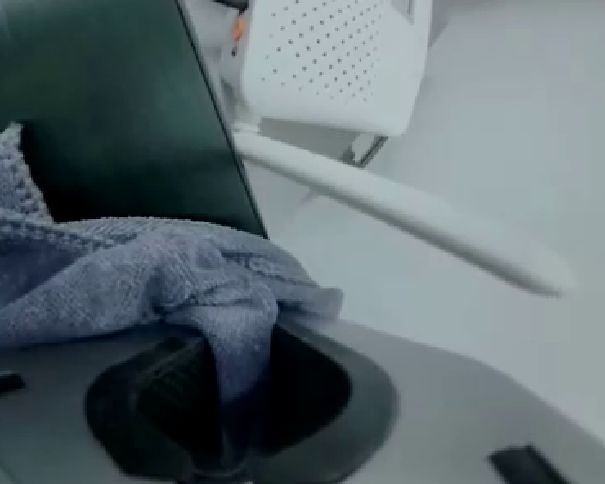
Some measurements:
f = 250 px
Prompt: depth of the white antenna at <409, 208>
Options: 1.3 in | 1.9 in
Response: 1.9 in

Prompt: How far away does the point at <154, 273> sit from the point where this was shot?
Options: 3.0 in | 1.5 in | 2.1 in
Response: 3.0 in

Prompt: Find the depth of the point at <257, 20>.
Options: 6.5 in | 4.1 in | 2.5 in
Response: 2.5 in

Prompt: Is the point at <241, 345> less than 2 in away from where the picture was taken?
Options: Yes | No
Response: No

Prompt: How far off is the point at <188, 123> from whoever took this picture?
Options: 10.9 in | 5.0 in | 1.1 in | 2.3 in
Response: 2.3 in

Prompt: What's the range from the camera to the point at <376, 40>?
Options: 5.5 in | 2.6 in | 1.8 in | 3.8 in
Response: 3.8 in

